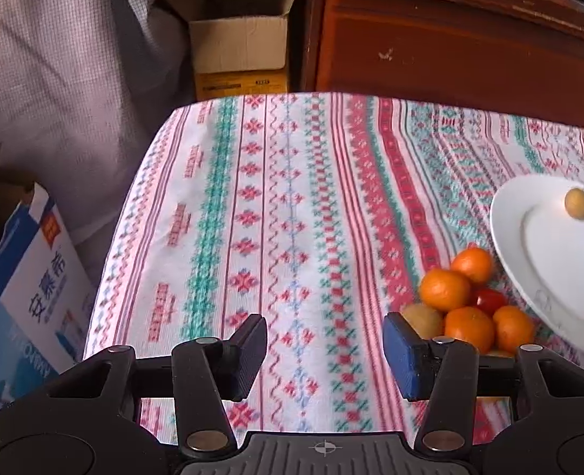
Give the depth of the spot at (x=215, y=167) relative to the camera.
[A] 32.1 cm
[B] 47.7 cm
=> [A]
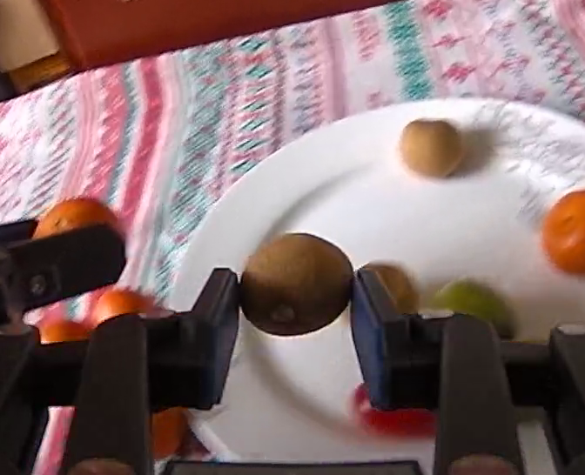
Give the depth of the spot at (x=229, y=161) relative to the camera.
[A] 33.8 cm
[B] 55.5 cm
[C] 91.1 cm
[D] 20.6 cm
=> [A]
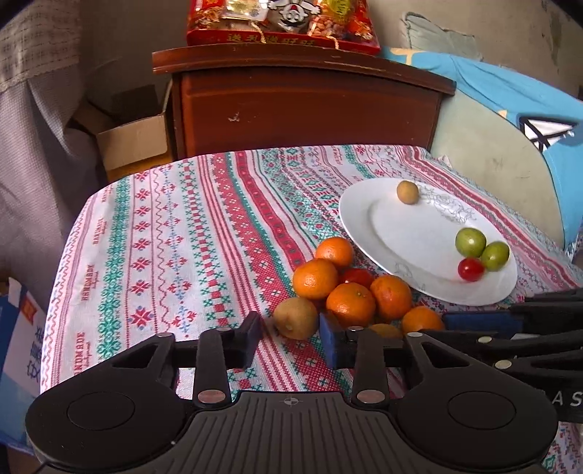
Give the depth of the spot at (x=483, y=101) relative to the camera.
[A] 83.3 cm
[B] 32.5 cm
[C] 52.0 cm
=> [B]
